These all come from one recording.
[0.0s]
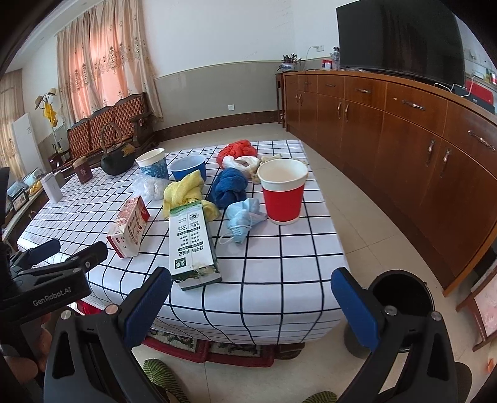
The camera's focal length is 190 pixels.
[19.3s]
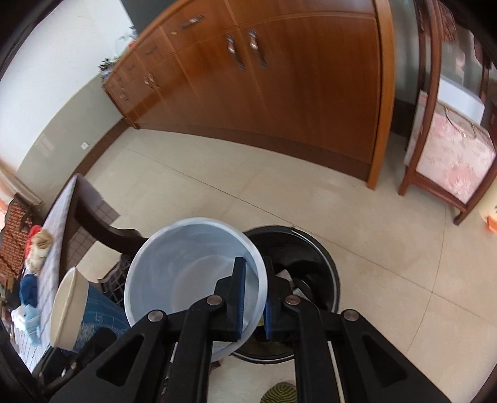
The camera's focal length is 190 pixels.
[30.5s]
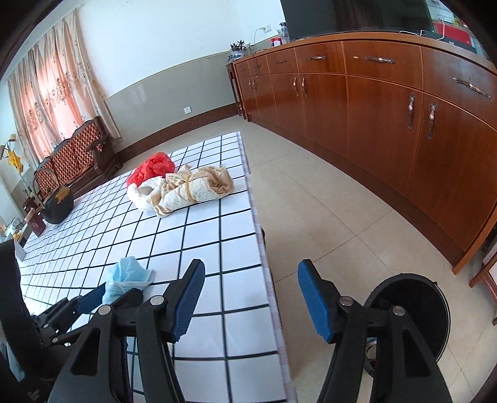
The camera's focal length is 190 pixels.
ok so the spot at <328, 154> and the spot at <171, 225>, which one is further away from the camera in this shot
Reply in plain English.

Of the pair the spot at <328, 154> and the spot at <171, 225>, the one farther out is the spot at <328, 154>.

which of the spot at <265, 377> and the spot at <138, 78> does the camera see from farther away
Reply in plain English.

Comparing the spot at <138, 78> and the spot at <265, 377>, the more distant object is the spot at <138, 78>.

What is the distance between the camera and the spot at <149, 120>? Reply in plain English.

By my estimate, the spot at <149, 120> is 2.088 m from the camera.

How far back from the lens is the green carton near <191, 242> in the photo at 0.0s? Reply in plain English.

The camera sees the green carton near <191, 242> in the photo at 0.0s at a depth of 0.226 m.

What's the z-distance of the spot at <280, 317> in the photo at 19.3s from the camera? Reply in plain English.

By my estimate, the spot at <280, 317> in the photo at 19.3s is 0.069 m from the camera.

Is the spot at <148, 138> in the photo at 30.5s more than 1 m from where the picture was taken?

yes

